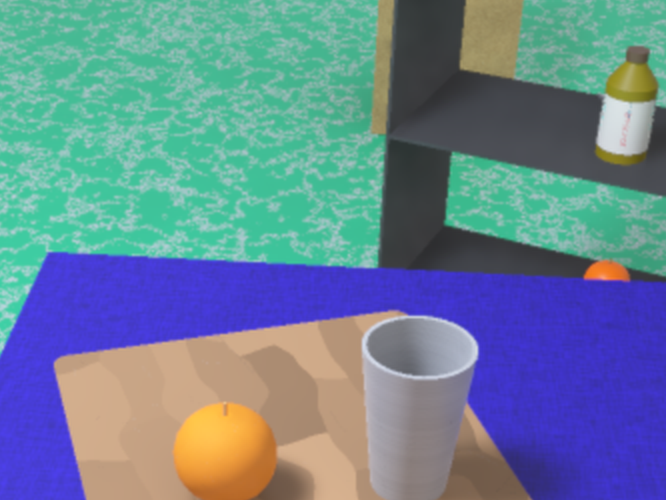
Comparing how far the cup at [415, 405] and the surface at [205, 399] are from the camera, the nearer is the cup at [415, 405].
Checking the surface at [355, 329] against the surface at [615, 121], the one with less depth is the surface at [355, 329].
From the viewpoint of this photo, the surface at [231, 433] is 85.5 cm away.
The distance from the surface at [409, 421] to the cup at [415, 405] is 1.4 cm.
The Euclidean distance from the surface at [355, 329] to the surface at [231, 433] measures 25.1 cm.
The vector from the surface at [191, 441] to the surface at [251, 473] has a length of 4.5 cm.
Between the surface at [615, 121] and the surface at [205, 399], the distance is 100.5 cm.
